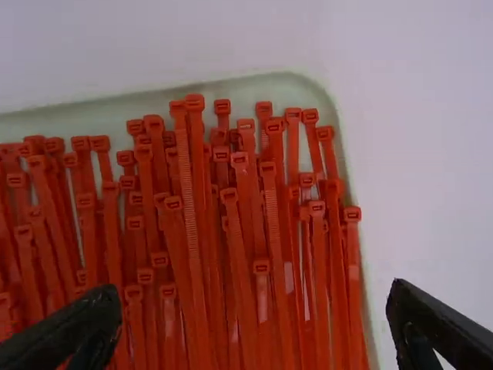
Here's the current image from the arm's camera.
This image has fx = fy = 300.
The tray seen at x=307, y=82: lateral and vertical shift needed to align the TCP?
A) left by 1.2 inches / down by 2.0 inches B) right by 1.2 inches / down by 2.0 inches C) right by 1.2 inches / up by 2.0 inches D) left by 1.2 inches / up by 2.0 inches
C
Along the approach axis only, how far from the fingertips to the tray seen at x=307, y=82?
A) 9.4 inches B) 4.4 inches
B
